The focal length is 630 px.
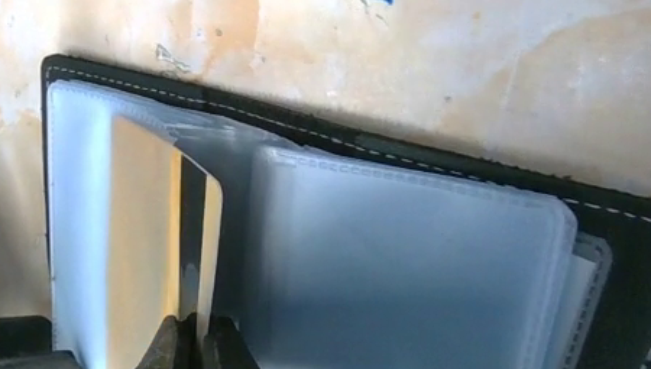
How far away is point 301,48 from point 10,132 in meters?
0.12

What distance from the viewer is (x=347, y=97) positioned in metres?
0.13

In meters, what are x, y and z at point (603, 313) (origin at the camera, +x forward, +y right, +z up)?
(0.104, 0.043, -0.020)

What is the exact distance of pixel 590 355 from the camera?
4.17 inches

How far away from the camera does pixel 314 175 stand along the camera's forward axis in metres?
0.13

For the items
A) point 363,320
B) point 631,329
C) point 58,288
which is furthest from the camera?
point 58,288

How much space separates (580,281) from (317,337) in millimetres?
52

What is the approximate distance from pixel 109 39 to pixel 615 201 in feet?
0.40

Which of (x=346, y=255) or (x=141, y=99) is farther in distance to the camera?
(x=141, y=99)

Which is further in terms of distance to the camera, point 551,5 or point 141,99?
point 141,99

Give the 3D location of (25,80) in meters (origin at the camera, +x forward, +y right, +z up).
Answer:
(0.184, -0.093, 0.033)

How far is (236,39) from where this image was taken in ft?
0.46

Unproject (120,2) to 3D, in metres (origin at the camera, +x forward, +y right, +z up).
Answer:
(0.156, -0.052, 0.046)

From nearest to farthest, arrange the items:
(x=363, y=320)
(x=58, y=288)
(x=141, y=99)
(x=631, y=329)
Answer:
(x=631, y=329)
(x=363, y=320)
(x=141, y=99)
(x=58, y=288)

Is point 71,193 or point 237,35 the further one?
point 71,193

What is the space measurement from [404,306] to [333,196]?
0.082 feet

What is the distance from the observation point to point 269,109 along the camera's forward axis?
137 mm

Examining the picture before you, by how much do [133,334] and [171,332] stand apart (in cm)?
4.3

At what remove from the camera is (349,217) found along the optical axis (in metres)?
0.12

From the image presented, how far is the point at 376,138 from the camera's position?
0.12m

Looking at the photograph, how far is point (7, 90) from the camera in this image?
19.0 centimetres

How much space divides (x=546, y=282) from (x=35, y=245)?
16.3 centimetres

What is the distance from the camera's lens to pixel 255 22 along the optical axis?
0.14m
